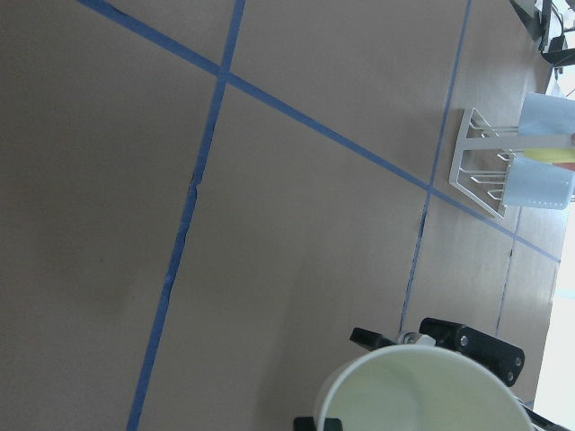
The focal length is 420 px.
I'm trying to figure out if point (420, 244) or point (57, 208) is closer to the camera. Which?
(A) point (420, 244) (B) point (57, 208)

B

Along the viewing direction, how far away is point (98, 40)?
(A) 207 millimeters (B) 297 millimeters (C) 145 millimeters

B

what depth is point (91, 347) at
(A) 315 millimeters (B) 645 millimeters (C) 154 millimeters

A

